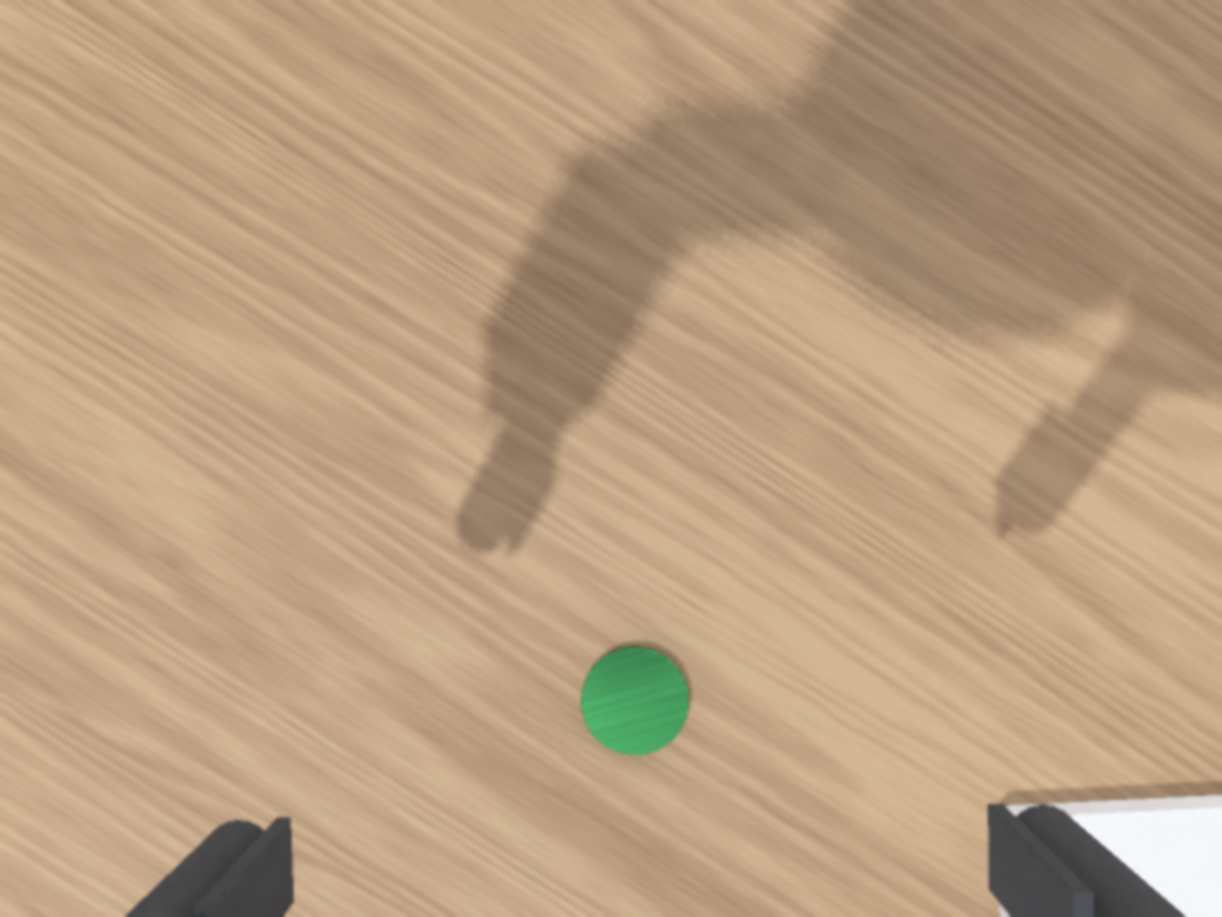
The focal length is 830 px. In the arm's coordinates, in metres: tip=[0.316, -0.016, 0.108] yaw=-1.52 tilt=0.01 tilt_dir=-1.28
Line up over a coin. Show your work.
Coin: pixel (634, 700)
Spot straight below the gripper: (629, 707)
Error right in the image ~ 0.001 m
Error up in the image ~ 0.001 m
Image right, in the arm's axes = (cos(yaw), sin(yaw)) = (cos(-1.52), sin(-1.52)) = (0.051, -0.999)
Image up, in the arm's axes = (-sin(yaw), cos(yaw)) = (0.999, 0.051)
Move = error right * image right + error up * image up = 0.001 * (0.051, -0.999) + 0.001 * (0.999, 0.051) = (0.001, -0.001) m
New position = tip + move = (0.316, -0.016) + (0.001, -0.001) = (0.317, -0.017) m
Distance to move = sqrt(0.001**2 + (-0.001)**2) = 0.001 m
Already lined up (within 0.02 m)? 0.001 < 0.02, so yes
